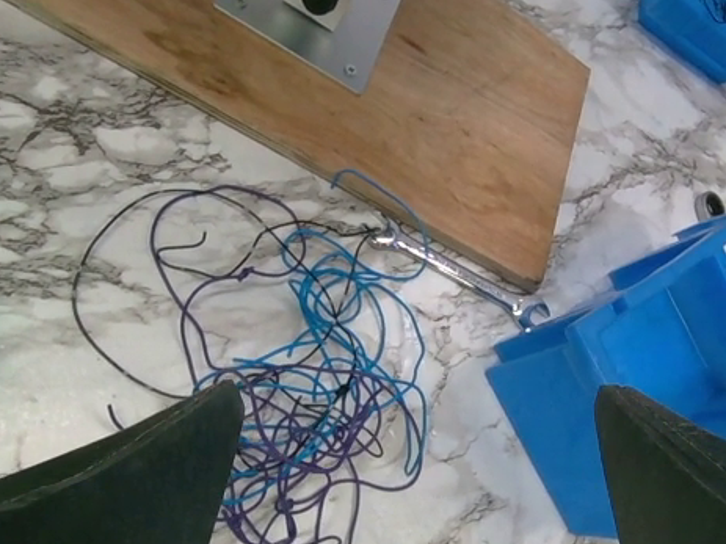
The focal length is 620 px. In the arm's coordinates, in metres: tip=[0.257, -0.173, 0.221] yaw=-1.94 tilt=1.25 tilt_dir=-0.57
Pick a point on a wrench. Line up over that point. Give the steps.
Wrench: pixel (529, 309)
Going straight down, the gripper lands at: (237, 467)
Gap right in the picture ≈ 0.192 m
Gap up in the picture ≈ 0.119 m
Picture right, in the arm's axes = (cos(yaw), sin(yaw)) = (cos(-1.94), sin(-1.94)) = (-0.361, -0.933)
Picture up, in the arm's axes = (-sin(yaw), cos(yaw)) = (0.933, -0.361)
Move = gap right * picture right + gap up * picture up = 0.192 * (-0.361, -0.933) + 0.119 * (0.933, -0.361) = (0.042, -0.222) m
New position = tip + move = (0.257, -0.173) + (0.042, -0.222) = (0.299, -0.395) m
Distance to move = sqrt(0.042^2 + (-0.222)^2) = 0.226 m
Already lined up (within 0.02 m)? 0.226 >= 0.02, so no
